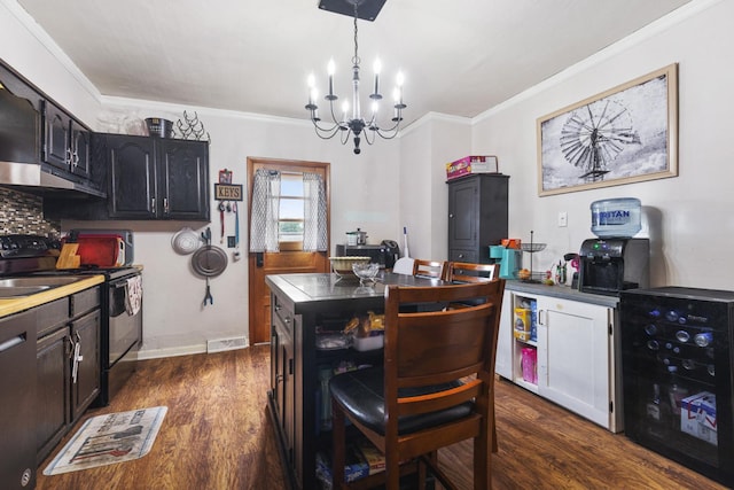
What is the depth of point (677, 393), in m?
1.786
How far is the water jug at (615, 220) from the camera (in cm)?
232.6
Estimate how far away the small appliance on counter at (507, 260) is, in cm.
306.2
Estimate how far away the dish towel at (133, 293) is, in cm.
277.4
